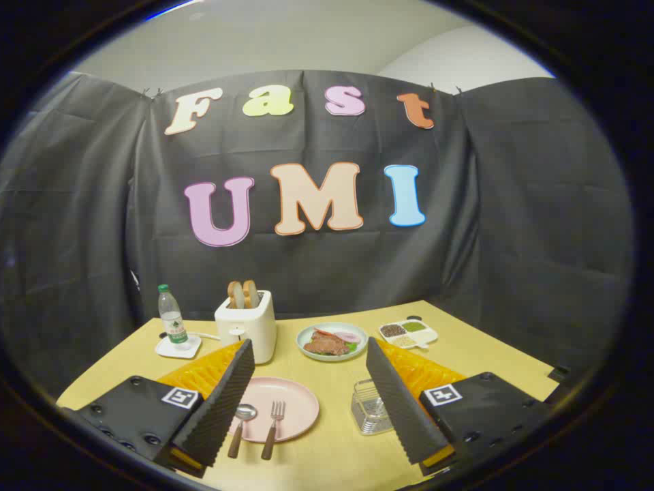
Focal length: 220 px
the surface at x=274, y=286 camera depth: 85.0 cm
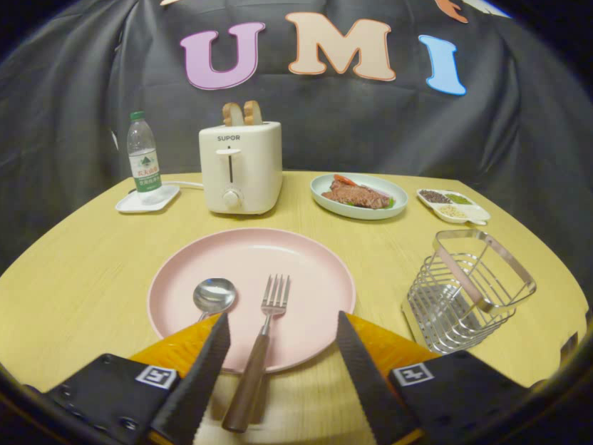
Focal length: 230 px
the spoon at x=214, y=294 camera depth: 21.8 cm
